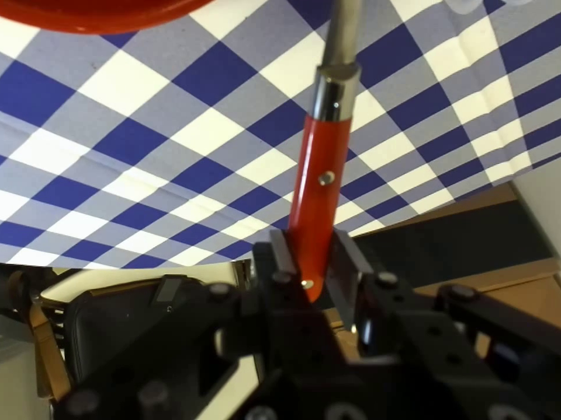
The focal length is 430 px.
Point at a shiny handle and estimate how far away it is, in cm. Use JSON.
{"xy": [325, 133], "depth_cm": 13.1}
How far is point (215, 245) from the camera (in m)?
0.53
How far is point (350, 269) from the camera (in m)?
0.14
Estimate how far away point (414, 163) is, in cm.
44.2
